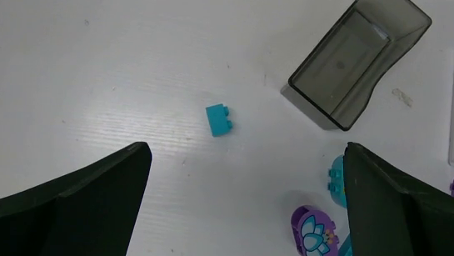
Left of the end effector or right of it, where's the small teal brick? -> Left
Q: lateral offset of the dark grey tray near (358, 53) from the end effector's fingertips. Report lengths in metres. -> 0.139 metres to the right
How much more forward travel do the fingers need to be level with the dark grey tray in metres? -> 0.236 metres
